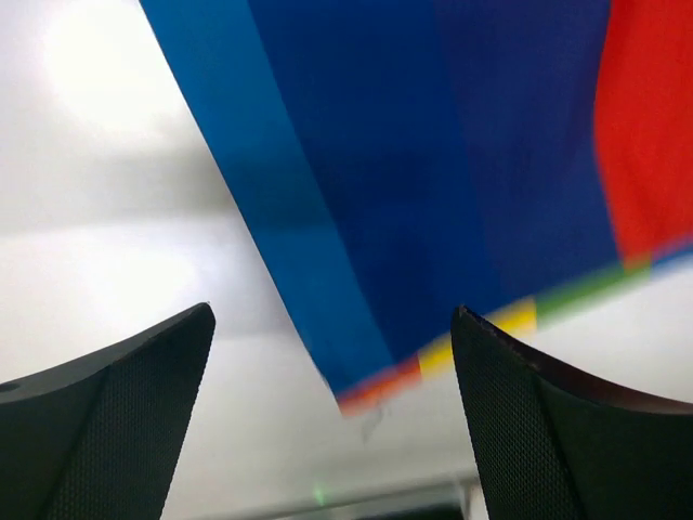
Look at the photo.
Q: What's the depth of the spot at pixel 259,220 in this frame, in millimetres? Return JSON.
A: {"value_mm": 188}
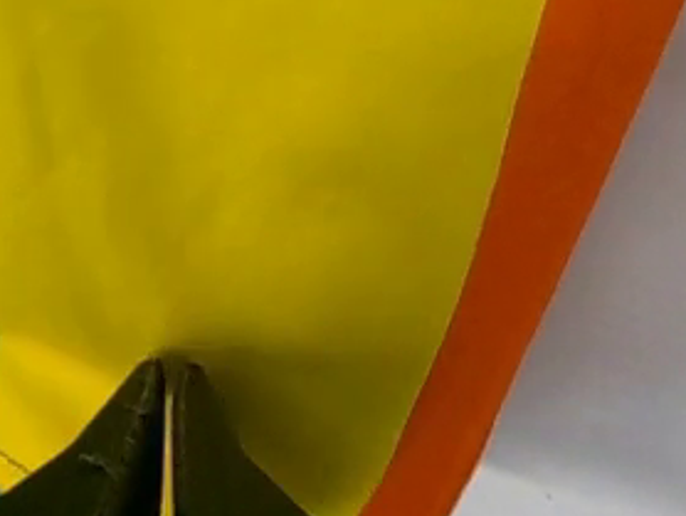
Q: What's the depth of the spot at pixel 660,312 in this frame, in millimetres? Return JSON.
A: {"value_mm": 213}
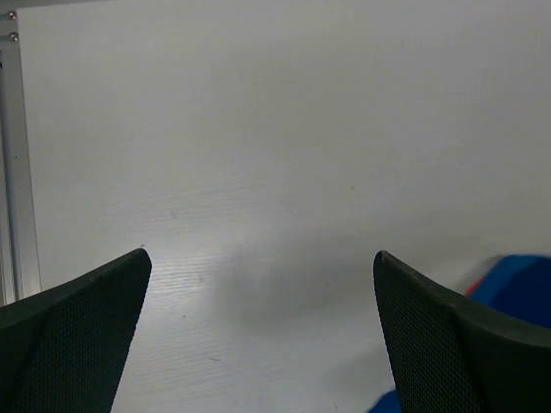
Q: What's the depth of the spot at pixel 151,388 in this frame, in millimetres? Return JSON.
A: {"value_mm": 415}
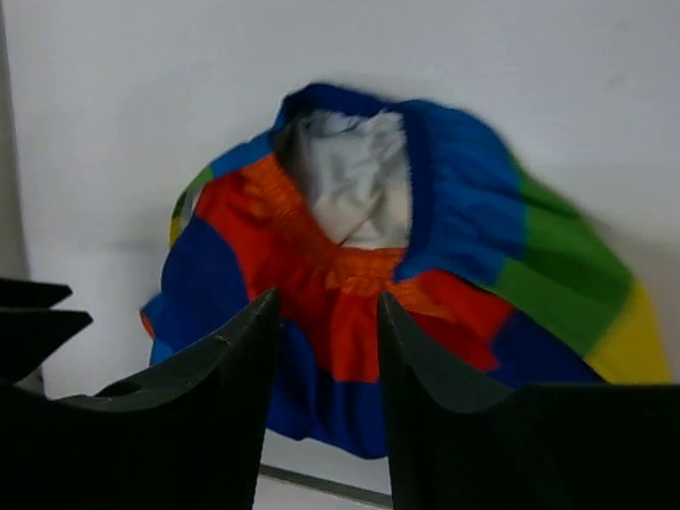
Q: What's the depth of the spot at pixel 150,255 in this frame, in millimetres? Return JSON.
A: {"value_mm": 578}
